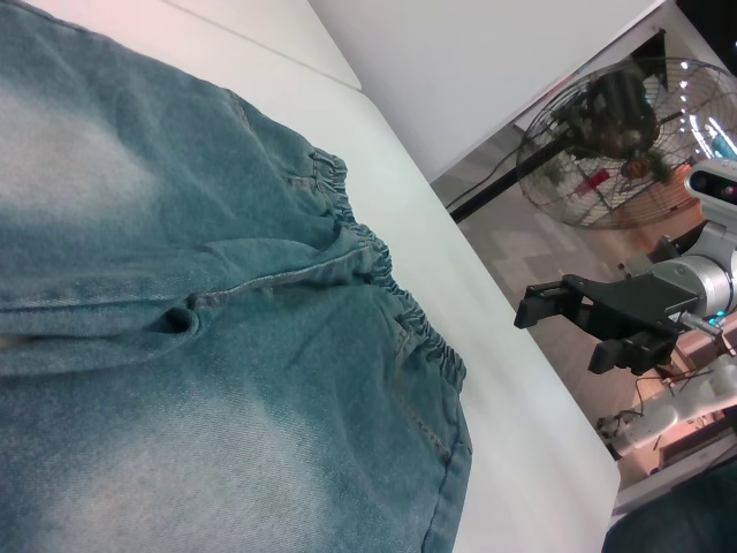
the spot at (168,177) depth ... 42.1 cm.
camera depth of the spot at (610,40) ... 88.6 cm.
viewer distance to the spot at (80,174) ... 35.9 cm.
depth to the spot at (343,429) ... 41.3 cm.
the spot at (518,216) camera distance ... 440.1 cm.
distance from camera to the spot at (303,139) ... 58.2 cm.
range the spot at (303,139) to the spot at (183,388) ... 30.6 cm.
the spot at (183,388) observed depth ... 32.8 cm.
